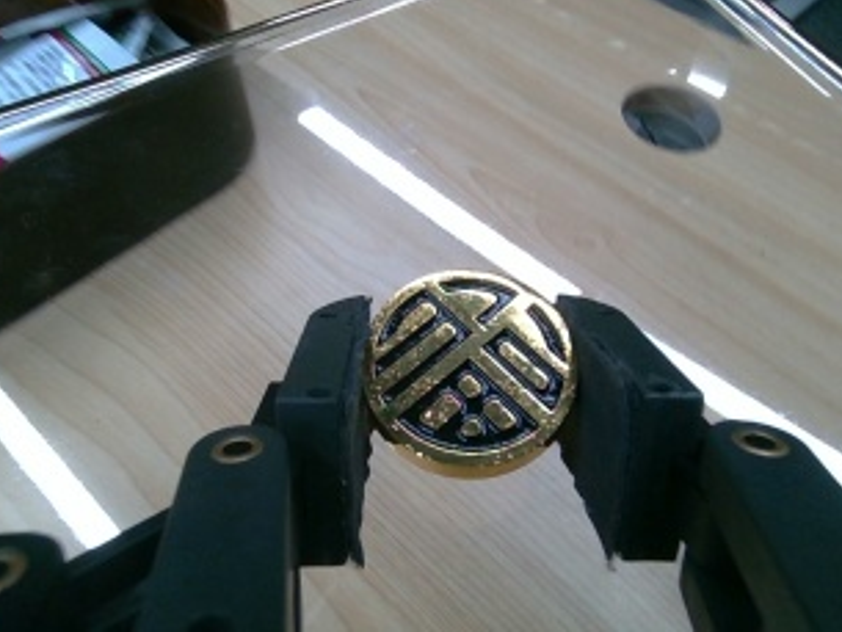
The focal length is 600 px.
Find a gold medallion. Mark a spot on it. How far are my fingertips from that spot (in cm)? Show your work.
Where the fingertips would meet: at (457, 335), depth ≈ 11.2 cm
Gold medallion: at (470, 376), depth ≈ 9.0 cm
Forward = object depth − fingertip depth = 9.0 − 11.2 = -2.2 cm
Right of the fingertips ≈ 0.0 cm
Down from the fingertips ≈ 0.5 cm
Total distance = √(forward² + right² + down²) = √((-2.2)² + 0.0² + 0.5²) = 2.3 cm
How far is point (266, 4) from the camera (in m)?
0.343
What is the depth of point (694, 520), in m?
0.072
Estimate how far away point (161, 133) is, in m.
0.224
